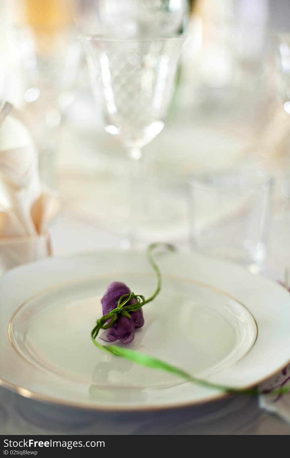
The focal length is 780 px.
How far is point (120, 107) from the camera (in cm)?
66.1
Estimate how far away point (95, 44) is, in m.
0.629
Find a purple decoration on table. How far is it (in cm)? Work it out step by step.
Pixel: (123, 321)
Opposite edges: (115, 281), (125, 343)
Size in pixels = √((125 - 115)² + (343 - 281)²) = 63 px
True size ≈ 4.0 cm
Depth = focal length × true size / size in pixels = 780 × 4.0 / 63 = 49.5 cm
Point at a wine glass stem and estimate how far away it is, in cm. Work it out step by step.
Pixel: (134, 195)
Opposite edges: (133, 243), (136, 148)
Size in pixels = √((136 - 133)² + (243 - 148)²) = 95 px
True size ≈ 8.6 cm
Depth = focal length × true size / size in pixels = 780 × 8.6 / 95 = 70.6 cm
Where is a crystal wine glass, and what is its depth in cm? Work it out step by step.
Pixel: (133, 94)
Opposite edges: (131, 243), (133, 39)
Size in pixels = √((133 - 131)² + (243 - 39)²) = 204 px
True size ≈ 17.1 cm
Depth = focal length × true size / size in pixels = 780 × 17.1 / 204 = 65.4 cm
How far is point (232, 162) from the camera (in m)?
0.907
